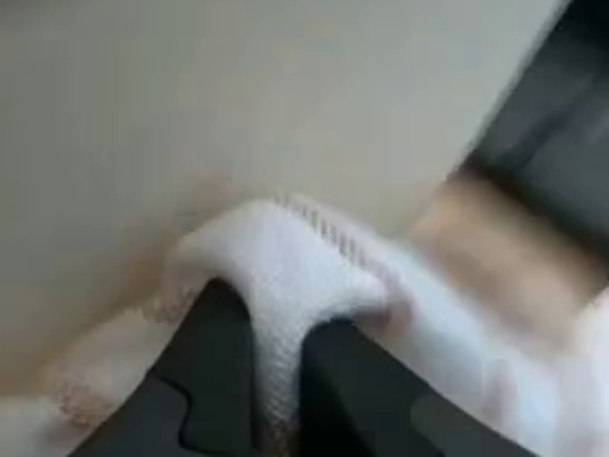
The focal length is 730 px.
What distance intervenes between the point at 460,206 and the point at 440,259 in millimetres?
40

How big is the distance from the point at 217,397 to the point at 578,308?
302 mm

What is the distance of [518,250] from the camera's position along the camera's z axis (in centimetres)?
35.5

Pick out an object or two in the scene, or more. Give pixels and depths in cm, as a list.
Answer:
- white towel (297, 261): 10.2 cm

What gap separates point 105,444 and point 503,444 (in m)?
0.04

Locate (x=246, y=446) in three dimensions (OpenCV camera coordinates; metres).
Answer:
(-0.005, 0.019, 0.063)

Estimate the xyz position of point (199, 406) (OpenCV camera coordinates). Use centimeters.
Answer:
(-1.0, 1.7, 6.8)

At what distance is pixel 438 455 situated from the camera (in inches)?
2.51

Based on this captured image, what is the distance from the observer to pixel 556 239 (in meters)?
0.37

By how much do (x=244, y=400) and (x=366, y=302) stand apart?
0.108 ft

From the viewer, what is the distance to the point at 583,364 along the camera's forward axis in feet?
1.06

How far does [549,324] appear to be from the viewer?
0.33m

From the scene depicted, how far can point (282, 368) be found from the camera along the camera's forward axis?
9.2cm

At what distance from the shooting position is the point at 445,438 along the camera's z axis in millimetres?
67

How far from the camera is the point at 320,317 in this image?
3.70 inches
